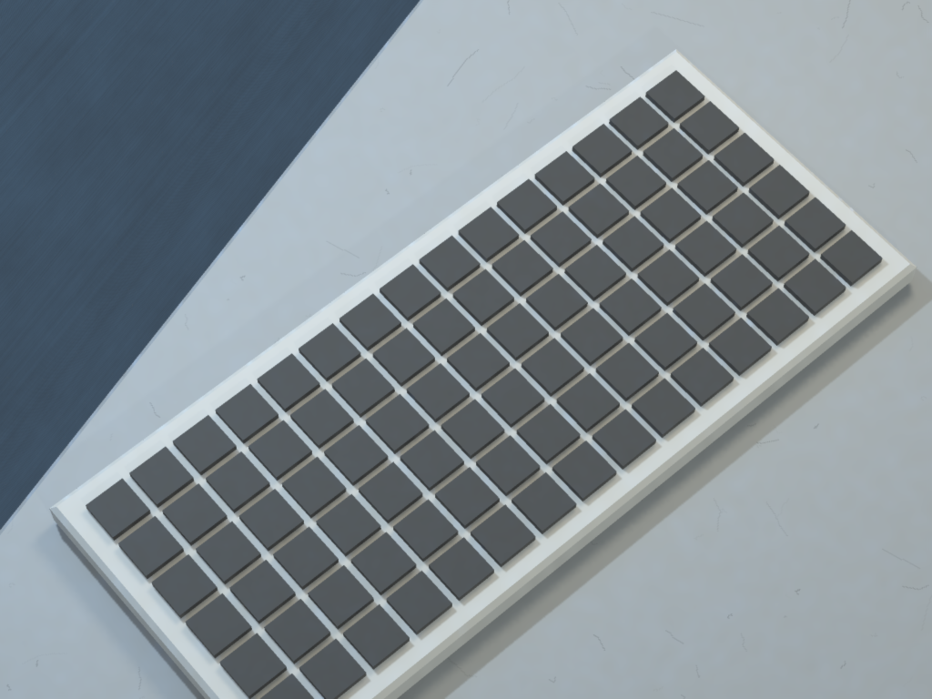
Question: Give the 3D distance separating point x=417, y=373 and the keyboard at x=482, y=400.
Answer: Approx. 26 millimeters

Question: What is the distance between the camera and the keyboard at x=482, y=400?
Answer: Approx. 819 millimeters

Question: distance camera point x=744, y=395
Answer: Approx. 820 millimeters

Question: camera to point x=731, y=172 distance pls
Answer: Approx. 862 millimeters

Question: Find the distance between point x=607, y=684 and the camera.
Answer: Approx. 783 millimeters

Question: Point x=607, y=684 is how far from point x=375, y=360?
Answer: Approx. 144 millimeters

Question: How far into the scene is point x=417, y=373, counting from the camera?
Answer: Approx. 823 millimeters

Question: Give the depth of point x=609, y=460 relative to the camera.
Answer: Approx. 808 millimeters

